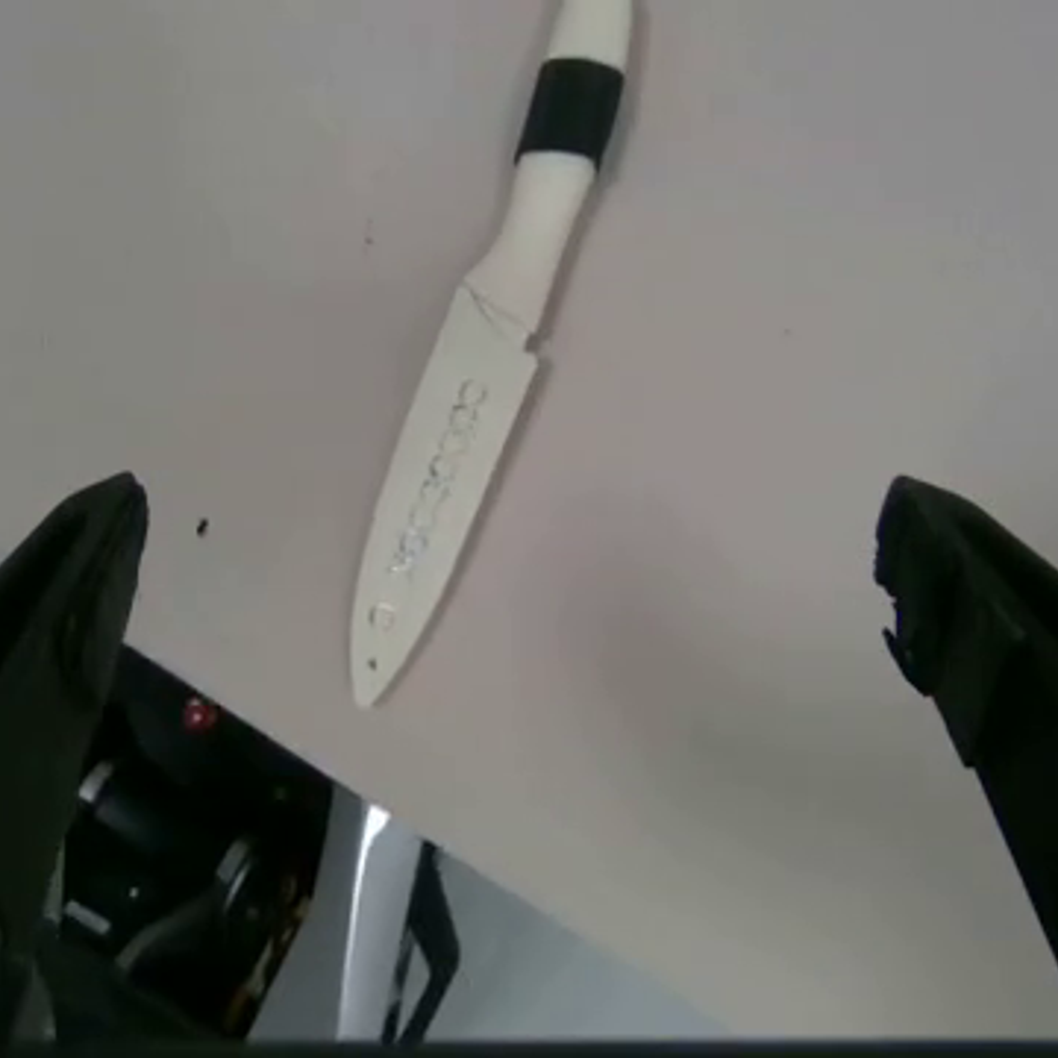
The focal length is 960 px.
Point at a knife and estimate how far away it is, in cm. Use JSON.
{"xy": [477, 377], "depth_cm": 23.9}
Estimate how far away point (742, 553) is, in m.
0.238
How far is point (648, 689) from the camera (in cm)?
24.3
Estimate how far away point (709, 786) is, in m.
0.242
